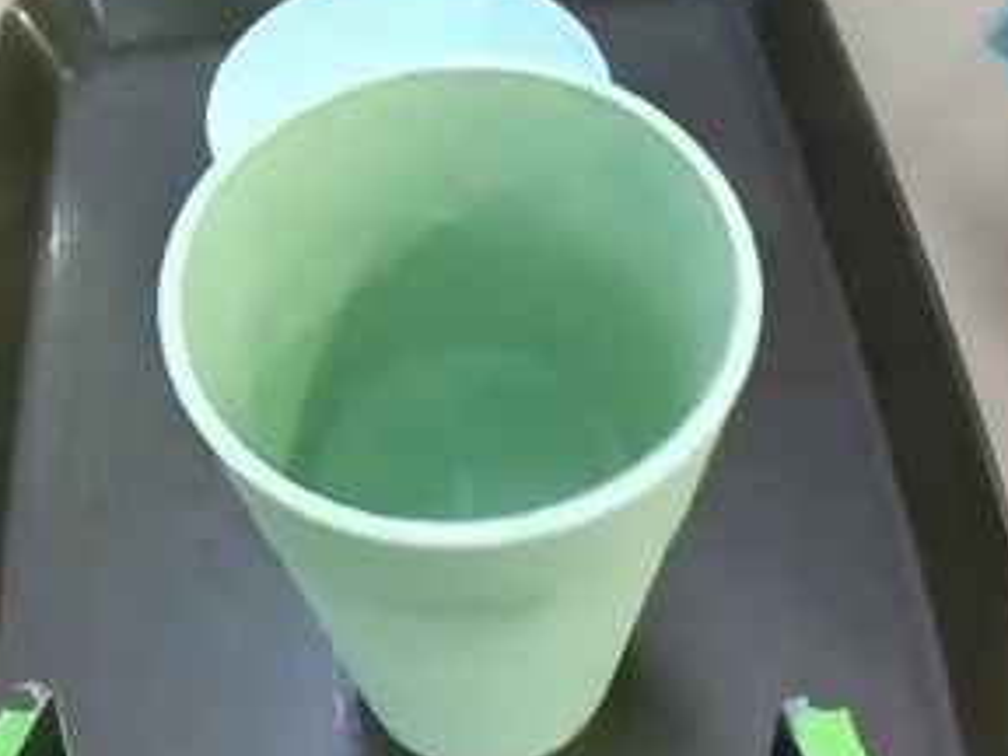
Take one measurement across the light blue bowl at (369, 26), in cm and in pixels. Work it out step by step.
Actual span ≈ 10.3 cm
Opposite edges: (213, 83), (566, 8)
Apparent span = √((566 - 213)² + (83 - 8)²) = 361 px
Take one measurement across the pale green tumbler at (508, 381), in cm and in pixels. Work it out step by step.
Actual span ≈ 7.9 cm
Opposite edges: (264, 532), (747, 235)
Apparent span = √((747 - 264)² + (532 - 235)²) = 567 px
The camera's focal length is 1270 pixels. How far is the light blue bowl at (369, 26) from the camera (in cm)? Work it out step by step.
Depth = focal length × actual span / apparent span = 1270 × 10.3 / 361 = 36.2 cm
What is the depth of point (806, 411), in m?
0.34
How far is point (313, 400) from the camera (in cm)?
24.4
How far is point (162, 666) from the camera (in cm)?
31.7
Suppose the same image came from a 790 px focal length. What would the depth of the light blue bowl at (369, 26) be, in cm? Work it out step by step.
Depth = focal length × actual span / apparent span = 790 × 10.3 / 361 = 22.5 cm
